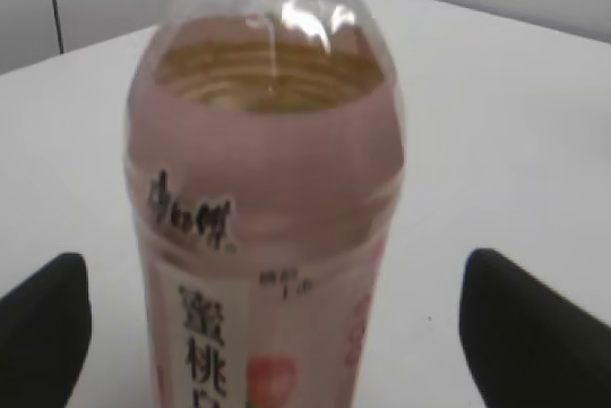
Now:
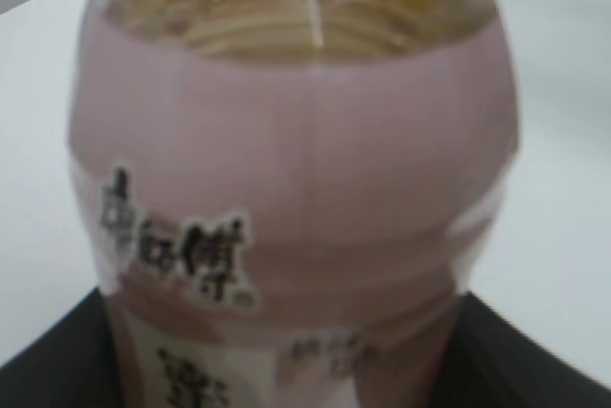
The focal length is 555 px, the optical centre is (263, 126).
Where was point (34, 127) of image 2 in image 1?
[79, 154]
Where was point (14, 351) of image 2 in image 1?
hidden
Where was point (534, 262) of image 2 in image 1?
hidden
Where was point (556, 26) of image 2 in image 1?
[561, 135]
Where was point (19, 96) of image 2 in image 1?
[70, 126]
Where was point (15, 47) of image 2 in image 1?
[73, 84]
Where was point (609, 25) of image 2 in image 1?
out of view
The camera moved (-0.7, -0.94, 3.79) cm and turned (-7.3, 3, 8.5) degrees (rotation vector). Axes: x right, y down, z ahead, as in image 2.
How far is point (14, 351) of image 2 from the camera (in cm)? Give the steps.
Same point in image 1: hidden, so can't triangulate
Depth ≈ 21.7 cm
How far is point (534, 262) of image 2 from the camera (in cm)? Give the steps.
Same point in image 1: hidden, so can't triangulate
Depth ≈ 23.7 cm
